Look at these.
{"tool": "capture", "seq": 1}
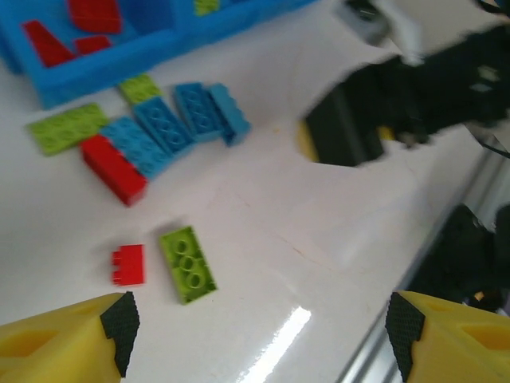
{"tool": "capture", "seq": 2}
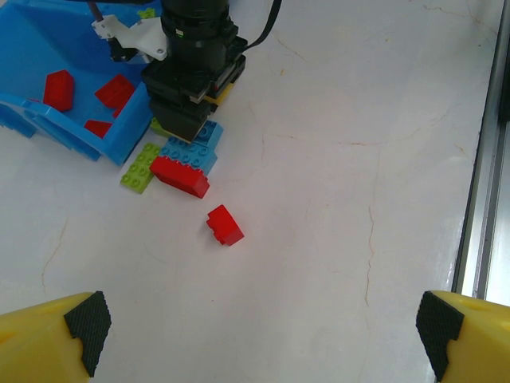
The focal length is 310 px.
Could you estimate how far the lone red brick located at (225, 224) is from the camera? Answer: Roughly 311 millimeters.
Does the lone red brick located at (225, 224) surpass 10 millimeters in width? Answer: yes
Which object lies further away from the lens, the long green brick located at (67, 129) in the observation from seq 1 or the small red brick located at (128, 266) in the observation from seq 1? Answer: Looks like the long green brick.
